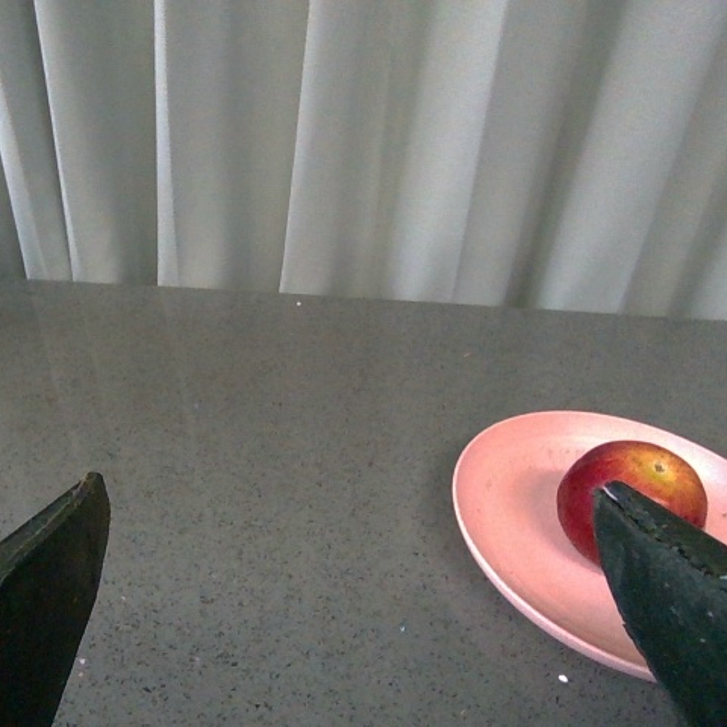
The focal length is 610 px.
- Which way must the camera pan, right or left, for the plate at (511, 468) to arrive at the middle of the frame? Return JSON.
- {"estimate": "right"}
- If someone blew on the apple at (642, 465) from the side facing the middle of the photo, which way would it drift in the image, left or right? Return JSON.
- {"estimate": "right"}
- To tow the apple at (642, 465) toward the nearer side edge of the picture, do you pull it right? Return JSON.
- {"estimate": "yes"}
